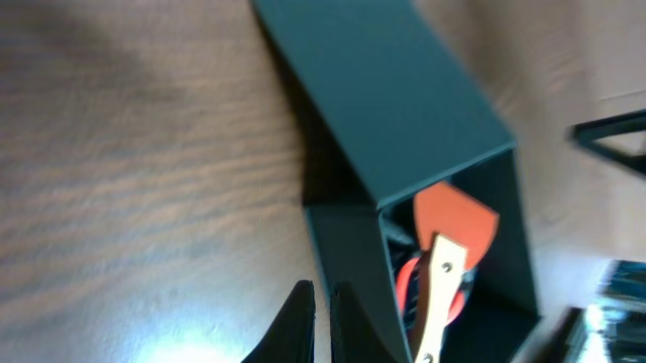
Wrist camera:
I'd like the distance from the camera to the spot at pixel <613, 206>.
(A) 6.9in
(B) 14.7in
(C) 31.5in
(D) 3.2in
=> (C)
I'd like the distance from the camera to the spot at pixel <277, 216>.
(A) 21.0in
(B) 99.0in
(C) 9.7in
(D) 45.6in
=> (C)
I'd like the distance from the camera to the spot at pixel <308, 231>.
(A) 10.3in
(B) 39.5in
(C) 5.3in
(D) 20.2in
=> (A)
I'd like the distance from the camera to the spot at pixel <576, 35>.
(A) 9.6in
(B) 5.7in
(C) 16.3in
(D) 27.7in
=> (D)
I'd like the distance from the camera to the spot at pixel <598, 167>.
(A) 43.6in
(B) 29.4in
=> (B)
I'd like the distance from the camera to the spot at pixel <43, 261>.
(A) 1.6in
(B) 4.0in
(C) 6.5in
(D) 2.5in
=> (C)
